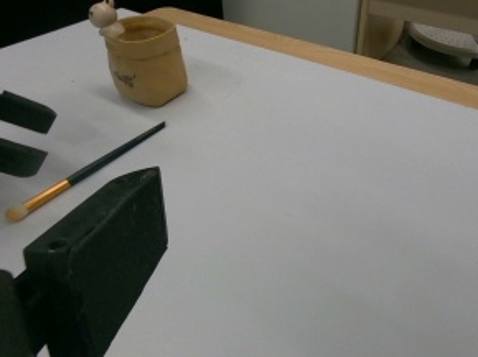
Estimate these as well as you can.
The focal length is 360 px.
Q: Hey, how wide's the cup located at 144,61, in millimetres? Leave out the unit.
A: 75
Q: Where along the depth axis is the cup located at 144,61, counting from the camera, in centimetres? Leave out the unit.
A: 36.0
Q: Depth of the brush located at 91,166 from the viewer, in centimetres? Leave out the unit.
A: 31.4
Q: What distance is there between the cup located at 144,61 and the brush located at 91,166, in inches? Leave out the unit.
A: 4.7
